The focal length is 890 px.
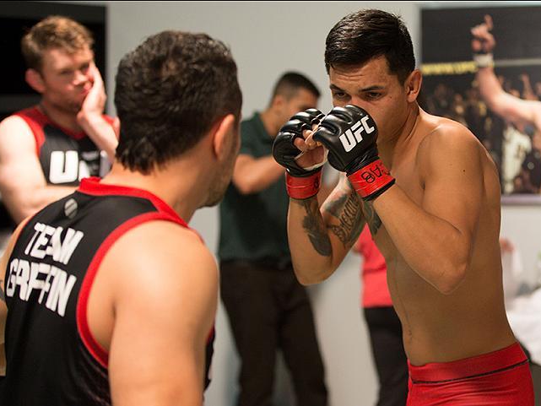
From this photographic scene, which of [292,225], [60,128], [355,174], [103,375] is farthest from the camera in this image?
[60,128]

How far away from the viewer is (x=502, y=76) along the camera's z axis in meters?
3.73

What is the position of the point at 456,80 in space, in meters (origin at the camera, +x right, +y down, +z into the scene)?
(0.80, -0.53, 3.81)

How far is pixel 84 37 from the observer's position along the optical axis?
3.33 m

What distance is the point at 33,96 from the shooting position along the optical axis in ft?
13.5

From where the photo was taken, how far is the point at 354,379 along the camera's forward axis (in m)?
4.11

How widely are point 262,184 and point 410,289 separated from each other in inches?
70.4

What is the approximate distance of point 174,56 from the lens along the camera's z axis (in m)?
1.41

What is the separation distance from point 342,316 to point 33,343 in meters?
2.84

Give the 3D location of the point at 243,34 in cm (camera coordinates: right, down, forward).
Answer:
(-13, -80, 420)

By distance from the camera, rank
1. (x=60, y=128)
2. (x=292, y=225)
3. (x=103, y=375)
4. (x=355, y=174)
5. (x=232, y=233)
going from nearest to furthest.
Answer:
(x=103, y=375), (x=355, y=174), (x=292, y=225), (x=60, y=128), (x=232, y=233)

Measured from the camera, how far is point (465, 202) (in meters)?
1.79

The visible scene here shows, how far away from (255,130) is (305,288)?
2.50 feet

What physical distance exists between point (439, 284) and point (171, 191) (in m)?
0.62

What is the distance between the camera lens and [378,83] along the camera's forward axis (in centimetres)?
191

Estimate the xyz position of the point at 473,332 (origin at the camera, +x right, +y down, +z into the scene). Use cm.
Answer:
(45, 29, 196)

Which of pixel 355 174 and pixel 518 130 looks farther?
pixel 518 130

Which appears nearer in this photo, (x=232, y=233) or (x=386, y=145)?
(x=386, y=145)

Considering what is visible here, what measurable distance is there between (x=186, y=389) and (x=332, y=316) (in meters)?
2.93

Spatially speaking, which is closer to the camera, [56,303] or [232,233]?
[56,303]

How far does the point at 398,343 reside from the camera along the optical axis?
132 inches

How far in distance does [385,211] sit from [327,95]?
2.29m

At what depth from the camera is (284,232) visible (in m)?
3.90
